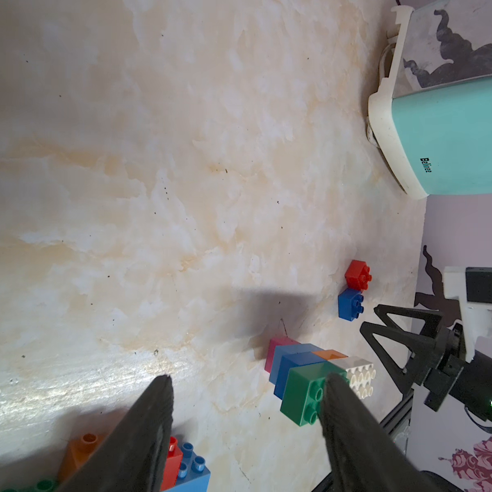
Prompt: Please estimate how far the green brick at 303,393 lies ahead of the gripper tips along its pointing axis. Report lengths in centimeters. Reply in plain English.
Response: Around 6.8 centimetres to go.

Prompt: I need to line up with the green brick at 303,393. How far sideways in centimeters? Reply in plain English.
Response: From here, 4.3 centimetres to the right.

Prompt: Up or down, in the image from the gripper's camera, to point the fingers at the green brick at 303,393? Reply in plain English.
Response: Direction: down.

